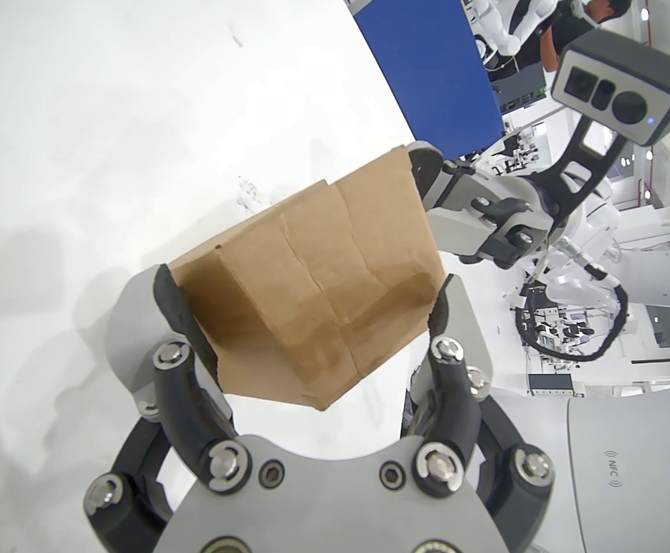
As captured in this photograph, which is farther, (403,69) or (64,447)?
(403,69)

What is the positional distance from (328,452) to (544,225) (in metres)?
0.23

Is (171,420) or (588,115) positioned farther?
(588,115)

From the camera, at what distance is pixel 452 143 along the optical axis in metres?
1.09

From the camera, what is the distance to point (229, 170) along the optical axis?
0.20m

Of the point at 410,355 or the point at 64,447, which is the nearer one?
the point at 64,447

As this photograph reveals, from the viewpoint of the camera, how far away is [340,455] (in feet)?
0.77

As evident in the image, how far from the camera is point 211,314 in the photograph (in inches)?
4.18

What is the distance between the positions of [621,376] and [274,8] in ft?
25.00

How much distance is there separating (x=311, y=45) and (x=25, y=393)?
1.266ft

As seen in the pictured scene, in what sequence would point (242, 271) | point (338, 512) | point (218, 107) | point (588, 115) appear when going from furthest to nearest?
1. point (218, 107)
2. point (588, 115)
3. point (242, 271)
4. point (338, 512)

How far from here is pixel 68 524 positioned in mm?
100

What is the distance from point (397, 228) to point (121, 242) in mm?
134

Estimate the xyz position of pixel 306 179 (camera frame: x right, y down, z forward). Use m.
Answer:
(-0.027, -0.090, 0.264)

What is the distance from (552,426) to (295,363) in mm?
420

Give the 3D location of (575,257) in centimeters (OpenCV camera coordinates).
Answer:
(19.2, -1.5, 22.0)

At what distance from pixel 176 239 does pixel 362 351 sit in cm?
12.4

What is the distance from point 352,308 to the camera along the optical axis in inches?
4.14

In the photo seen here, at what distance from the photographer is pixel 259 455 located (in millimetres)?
60

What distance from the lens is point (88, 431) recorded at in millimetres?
114

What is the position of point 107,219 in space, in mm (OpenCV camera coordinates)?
(-112, -28, 134)

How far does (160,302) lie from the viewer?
8.4 centimetres

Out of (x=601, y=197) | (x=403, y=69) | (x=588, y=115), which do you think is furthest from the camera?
(x=403, y=69)
